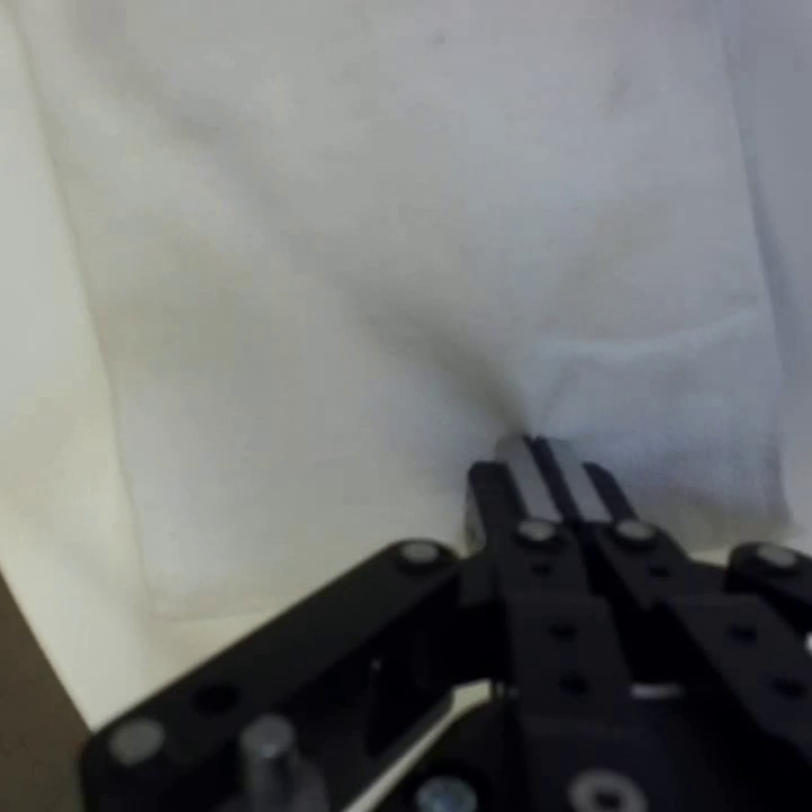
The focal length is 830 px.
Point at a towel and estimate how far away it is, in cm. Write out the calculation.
Location: (406, 195)
Opposite edges: (92, 310), (751, 219)
Size in the image = √((751 − 92)² + (310 − 219)²) = 665 px
Real size ≈ 14.7 cm
Distance = focal length × real size / size in the image = 830 × 14.7 / 665 = 18.3 cm
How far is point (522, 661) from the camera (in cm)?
9.4
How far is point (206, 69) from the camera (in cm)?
17.6
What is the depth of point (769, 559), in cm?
12.1
